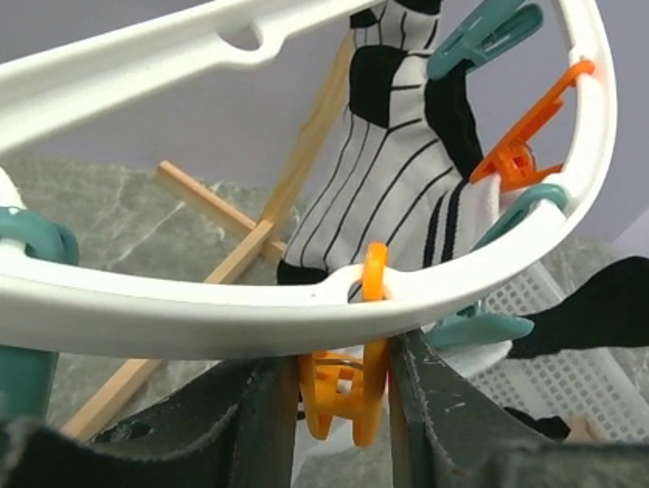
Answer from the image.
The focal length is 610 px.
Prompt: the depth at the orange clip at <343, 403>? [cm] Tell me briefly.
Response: From the lens, the orange clip at <343, 403> is about 14.6 cm away.

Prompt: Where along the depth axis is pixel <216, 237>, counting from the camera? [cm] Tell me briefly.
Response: Along the camera's viewing axis, pixel <216, 237> is 66.8 cm out.

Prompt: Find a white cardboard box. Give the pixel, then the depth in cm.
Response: The camera can't see the white cardboard box from here.

